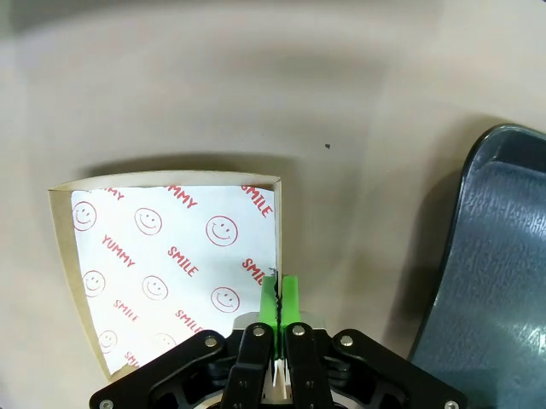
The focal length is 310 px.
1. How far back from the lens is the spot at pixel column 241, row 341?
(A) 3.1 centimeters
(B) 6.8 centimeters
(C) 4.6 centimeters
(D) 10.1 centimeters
(D) 10.1 centimeters
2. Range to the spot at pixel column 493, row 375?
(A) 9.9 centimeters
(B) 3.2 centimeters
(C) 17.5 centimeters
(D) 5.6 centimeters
(C) 17.5 centimeters
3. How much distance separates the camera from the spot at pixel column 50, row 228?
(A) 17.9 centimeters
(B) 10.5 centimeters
(A) 17.9 centimeters
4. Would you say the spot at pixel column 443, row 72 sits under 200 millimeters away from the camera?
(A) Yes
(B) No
(A) Yes
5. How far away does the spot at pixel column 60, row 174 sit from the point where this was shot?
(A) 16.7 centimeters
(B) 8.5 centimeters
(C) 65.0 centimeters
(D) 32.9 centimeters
(A) 16.7 centimeters
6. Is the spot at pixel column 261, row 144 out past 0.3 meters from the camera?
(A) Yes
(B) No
(B) No
